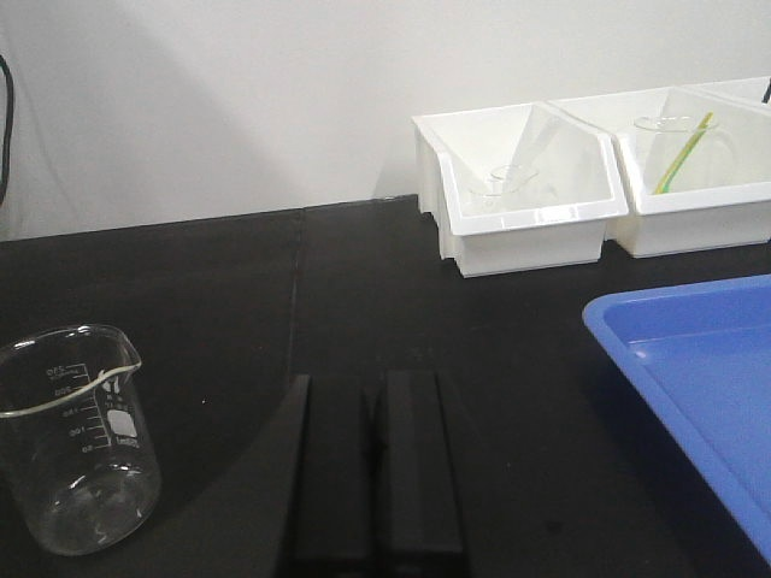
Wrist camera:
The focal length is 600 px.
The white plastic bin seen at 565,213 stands 106 millimeters high.
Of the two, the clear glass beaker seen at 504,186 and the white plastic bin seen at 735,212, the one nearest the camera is the white plastic bin.
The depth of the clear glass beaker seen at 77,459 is 291 millimeters.
